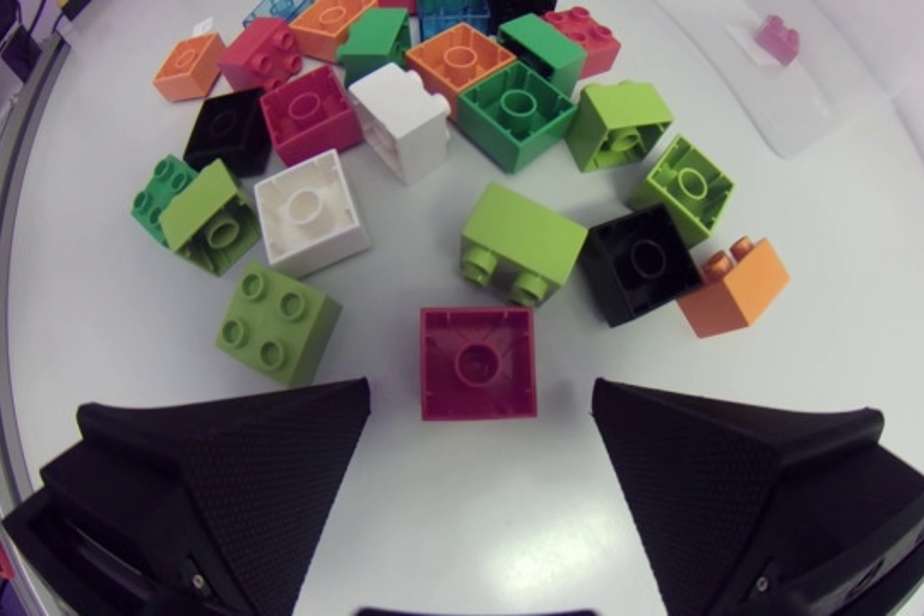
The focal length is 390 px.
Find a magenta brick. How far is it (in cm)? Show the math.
Location: (476, 339)
Opposite edges: (422, 364), (533, 361)
Apparent span = sqrt((533 - 422)^2 + (364 - 361)^2) = 111 px
True span ≈ 3.1 cm
Distance from the camera = focal length * true span / apparent span = 390 * 3.1 / 111 = 10.9 cm
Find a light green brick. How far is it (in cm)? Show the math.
Location: (522, 240)
Opposite edges: (466, 223), (568, 274)
Apparent span = sqrt((568 - 466)^2 + (274 - 223)^2) = 114 px
True span ≈ 3.1 cm
Distance from the camera = focal length * true span / apparent span = 390 * 3.1 / 114 = 10.6 cm
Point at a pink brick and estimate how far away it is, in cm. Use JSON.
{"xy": [259, 59], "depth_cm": 12.0}
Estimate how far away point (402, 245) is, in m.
0.14
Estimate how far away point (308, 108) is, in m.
0.13
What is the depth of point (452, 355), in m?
0.11
